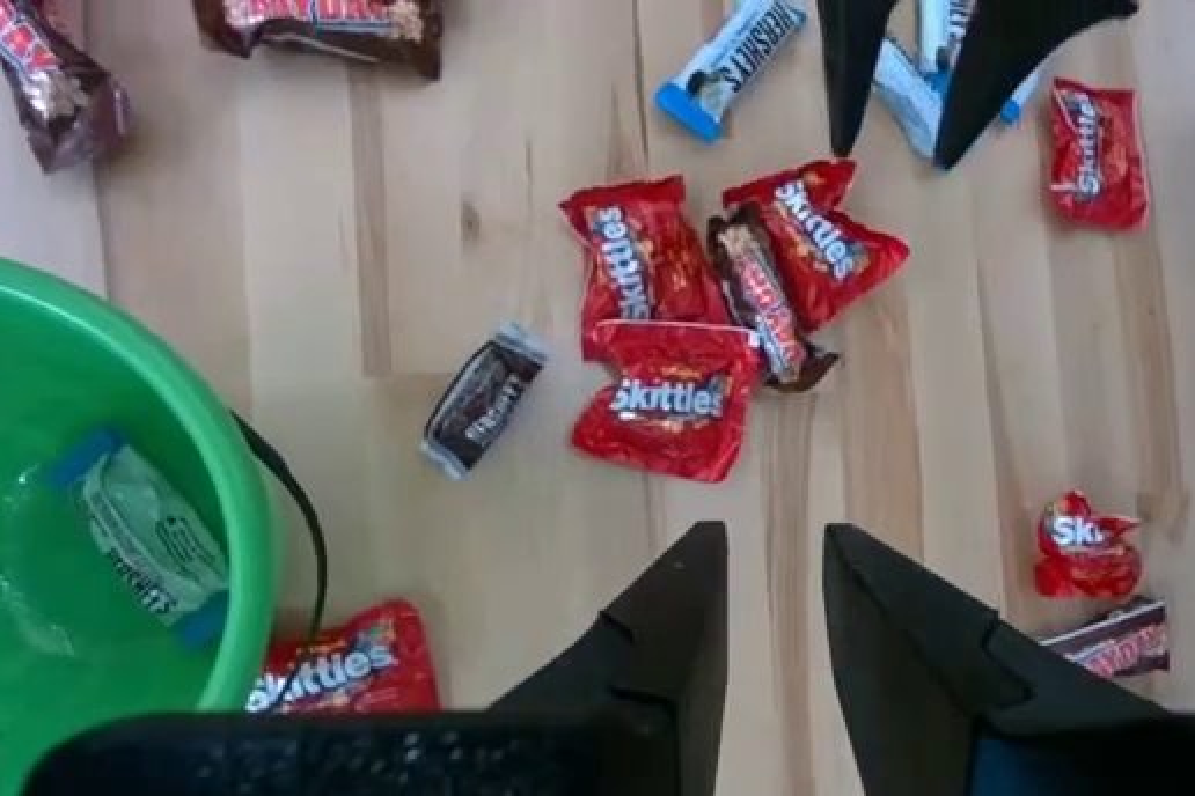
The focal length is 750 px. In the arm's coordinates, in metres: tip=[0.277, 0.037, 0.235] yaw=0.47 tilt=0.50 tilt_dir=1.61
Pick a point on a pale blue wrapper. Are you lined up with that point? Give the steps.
Pale blue wrapper: pixel (140, 533)
Spot straight below the gripper: (619, 516)
Offset right in the picture ~ -0.182 m
Offset up in the picture ~ -0.004 m
Picture right, in the arm's axes = (cos(yaw), sin(yaw)) = (cos(0.47), sin(0.47)) = (0.892, 0.453)
Picture up, in the arm's axes = (-sin(yaw), cos(yaw)) = (-0.453, 0.892)
Move = offset right * picture right + offset up * picture up = -0.182 * (0.892, 0.453) + (-0.004) * (-0.453, 0.892) = (-0.161, -0.086) m
Target = tip + move = (0.277, 0.037) + (-0.161, -0.086) = (0.116, -0.049) m
Length of the move = sqrt((-0.161)**2 + (-0.086)**2) = 0.183 m
Lined up (within 0.02 m)? 0.183 >= 0.02, so no
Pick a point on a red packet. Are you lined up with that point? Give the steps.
Red packet: pixel (332, 672)
Spot straight below the gripper: (619, 516)
Offset right in the picture ~ -0.118 m
Offset up in the picture ~ -0.062 m
Picture right, in the arm's axes = (cos(yaw), sin(yaw)) = (cos(0.47), sin(0.47)) = (0.892, 0.453)
Picture up, in the arm's axes = (-sin(yaw), cos(yaw)) = (-0.453, 0.892)
Move = offset right * picture right + offset up * picture up = -0.118 * (0.892, 0.453) + (-0.062) * (-0.453, 0.892) = (-0.077, -0.109) m
Target = tip + move = (0.277, 0.037) + (-0.077, -0.109) = (0.200, -0.072) m
Length of the move = sqrt((-0.077)**2 + (-0.109)**2) = 0.133 m
Lined up (within 0.02 m)? 0.133 >= 0.02, so no
